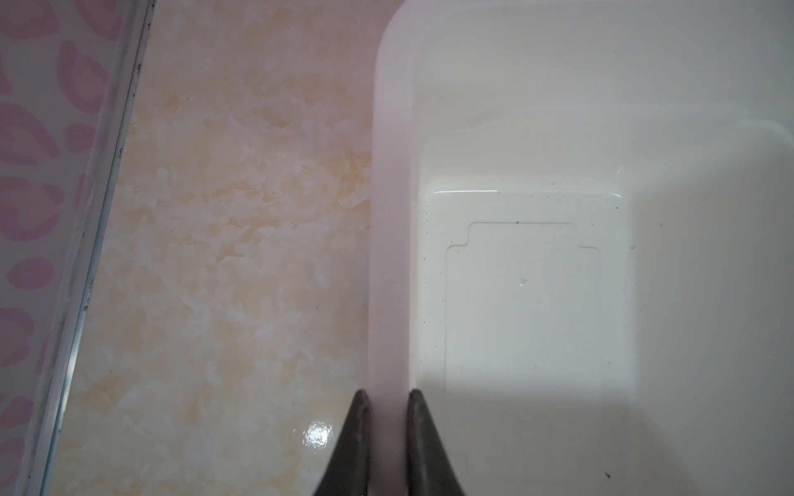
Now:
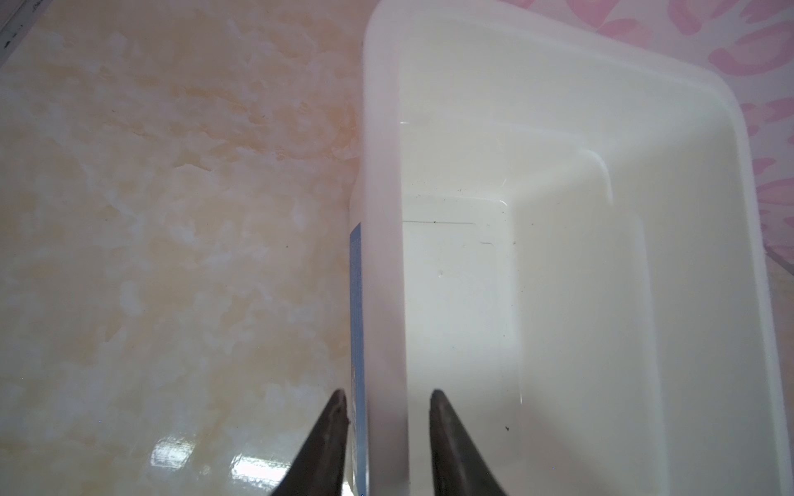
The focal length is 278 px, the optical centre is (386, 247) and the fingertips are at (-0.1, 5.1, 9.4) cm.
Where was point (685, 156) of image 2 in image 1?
out of view
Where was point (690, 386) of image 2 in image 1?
out of view
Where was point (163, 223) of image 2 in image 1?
[221, 310]
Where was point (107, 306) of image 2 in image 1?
[200, 381]
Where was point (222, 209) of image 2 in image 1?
[259, 287]
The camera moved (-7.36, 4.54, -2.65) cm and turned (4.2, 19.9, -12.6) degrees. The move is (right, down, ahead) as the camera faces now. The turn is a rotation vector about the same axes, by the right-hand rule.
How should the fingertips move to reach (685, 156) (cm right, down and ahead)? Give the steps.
Same point in image 1: out of view, so can't triangulate
Estimated depth ≈ 17.8 cm
Right of the camera ≈ 19.2 cm
Down from the camera ≈ -5.5 cm
Offset = (right, down, depth) - fingertips = (19.2, -5.5, 17.8) - (-0.1, 5.1, 9.4) = (19.3, -10.6, 8.4) cm
Is that point where the fingertips would close? no
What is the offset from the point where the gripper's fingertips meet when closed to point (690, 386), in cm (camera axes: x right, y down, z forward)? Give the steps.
Same point in image 1: out of view, so can't triangulate
Estimated depth ≈ 18.5 cm
Right of the camera ≈ 20.3 cm
Down from the camera ≈ 8.7 cm
Offset = (right, down, depth) - fingertips = (20.3, 8.7, 18.5) - (-0.1, 5.1, 9.4) = (20.4, 3.6, 9.1) cm
Is that point where the fingertips would close? no
